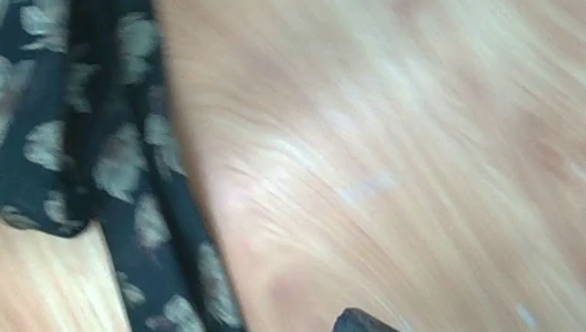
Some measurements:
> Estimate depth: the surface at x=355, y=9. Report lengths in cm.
25.7
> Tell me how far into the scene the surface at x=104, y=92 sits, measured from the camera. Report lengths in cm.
26.4
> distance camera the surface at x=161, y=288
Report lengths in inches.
10.4
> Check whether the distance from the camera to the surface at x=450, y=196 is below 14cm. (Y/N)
N
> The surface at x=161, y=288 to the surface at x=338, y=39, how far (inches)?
4.7
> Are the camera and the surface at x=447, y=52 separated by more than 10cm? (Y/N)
Y
